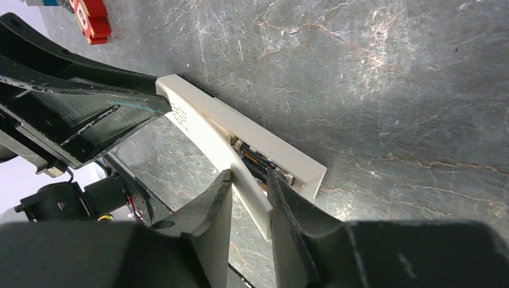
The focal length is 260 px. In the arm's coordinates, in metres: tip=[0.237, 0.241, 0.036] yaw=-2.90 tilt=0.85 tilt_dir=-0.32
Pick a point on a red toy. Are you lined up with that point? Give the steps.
Red toy: pixel (92, 23)
Where the gripper would land if lowered vertically: (257, 170)
Gap right in the image ≈ -0.261 m
Gap up in the image ≈ 0.075 m
Image right, in the arm's axes = (cos(yaw), sin(yaw)) = (cos(-2.90), sin(-2.90)) = (-0.971, -0.239)
Image up, in the arm's axes = (-sin(yaw), cos(yaw)) = (0.239, -0.971)
Move = gap right × image right + gap up × image up = -0.261 × (-0.971, -0.239) + 0.075 × (0.239, -0.971) = (0.271, -0.010) m
New position = tip + move = (0.237, 0.241) + (0.271, -0.010) = (0.508, 0.231) m
Distance to move = √(0.271² + (-0.010)²) = 0.271 m
Lined up (within 0.02 m)? 0.271 ≥ 0.02, so no
